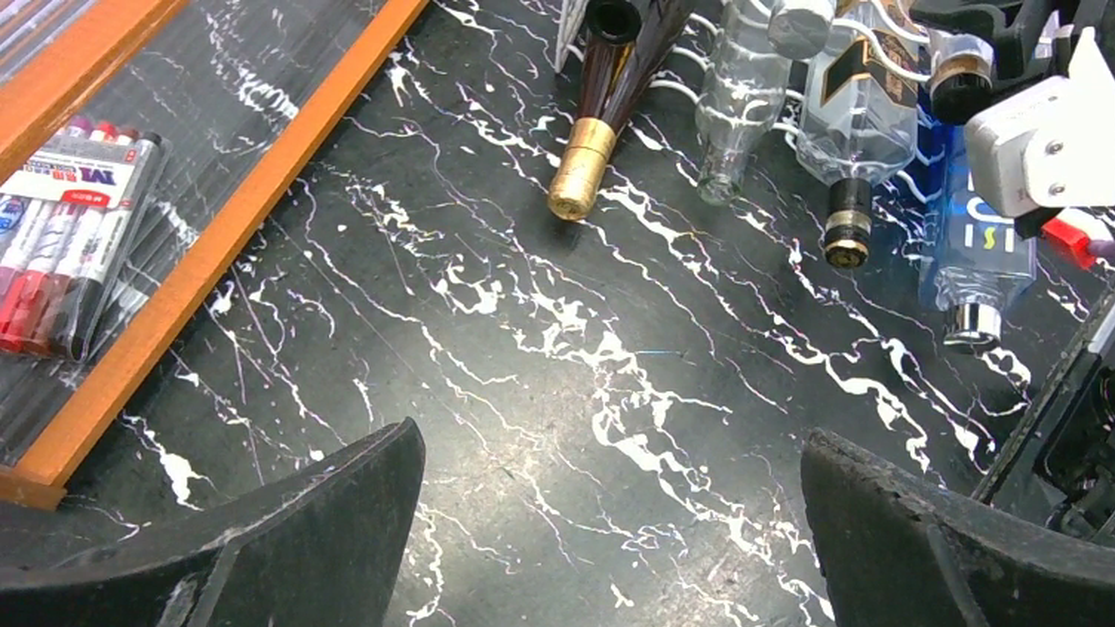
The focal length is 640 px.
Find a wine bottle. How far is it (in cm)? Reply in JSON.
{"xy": [748, 70], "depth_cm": 43.7}
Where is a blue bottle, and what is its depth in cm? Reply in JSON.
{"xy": [980, 270], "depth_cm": 41.1}
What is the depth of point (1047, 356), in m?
0.49
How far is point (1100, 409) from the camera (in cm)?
46.1
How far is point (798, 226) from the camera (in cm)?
48.0
